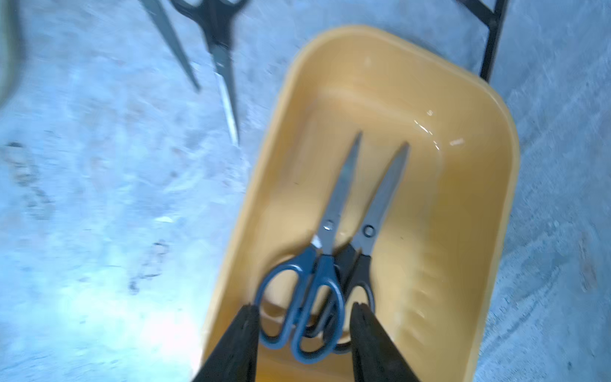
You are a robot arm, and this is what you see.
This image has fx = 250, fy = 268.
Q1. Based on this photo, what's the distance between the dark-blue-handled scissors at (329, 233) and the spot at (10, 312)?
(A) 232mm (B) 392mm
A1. A

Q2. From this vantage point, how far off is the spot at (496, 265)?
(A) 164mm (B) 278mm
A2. A

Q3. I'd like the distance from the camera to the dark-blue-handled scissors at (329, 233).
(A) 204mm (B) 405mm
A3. A

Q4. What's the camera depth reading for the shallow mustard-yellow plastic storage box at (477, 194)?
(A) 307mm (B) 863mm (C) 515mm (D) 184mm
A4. D

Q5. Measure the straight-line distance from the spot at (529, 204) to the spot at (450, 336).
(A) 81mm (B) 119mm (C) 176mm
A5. C

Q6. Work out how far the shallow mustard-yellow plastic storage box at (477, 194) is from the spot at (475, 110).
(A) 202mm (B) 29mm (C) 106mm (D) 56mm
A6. D

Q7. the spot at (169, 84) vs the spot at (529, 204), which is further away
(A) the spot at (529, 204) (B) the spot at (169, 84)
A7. A

